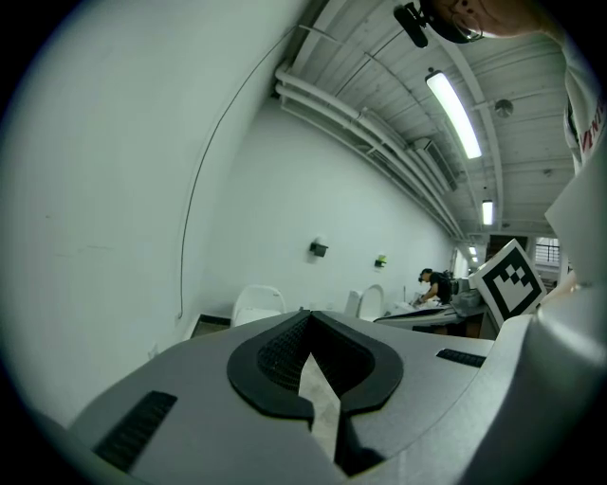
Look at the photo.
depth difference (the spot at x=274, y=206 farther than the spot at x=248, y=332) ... 4.5 feet
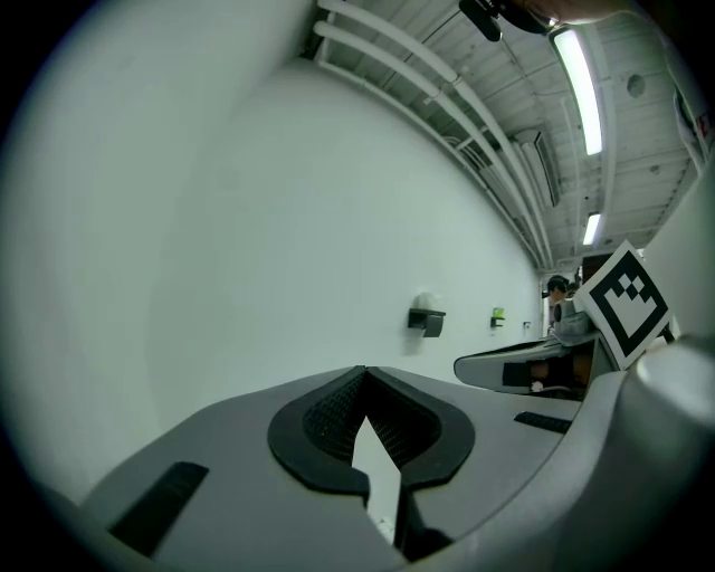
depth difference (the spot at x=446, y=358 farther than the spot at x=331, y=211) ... 1.0 feet
